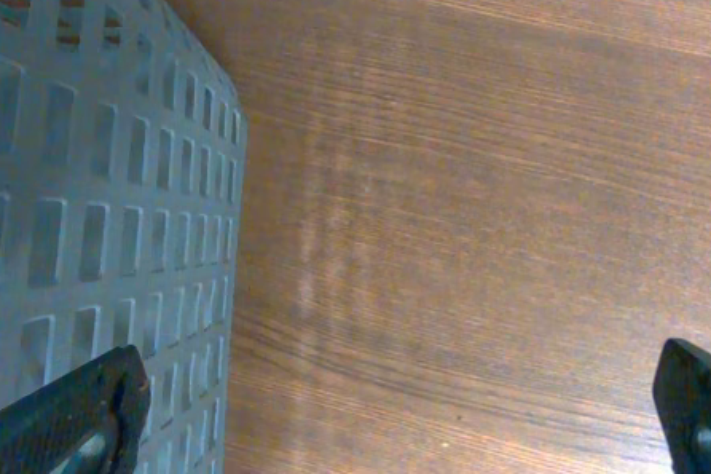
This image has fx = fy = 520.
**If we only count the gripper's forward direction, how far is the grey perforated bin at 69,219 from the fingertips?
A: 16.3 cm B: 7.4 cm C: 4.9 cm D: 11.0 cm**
B: 7.4 cm

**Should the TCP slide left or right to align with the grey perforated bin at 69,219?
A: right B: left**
B: left

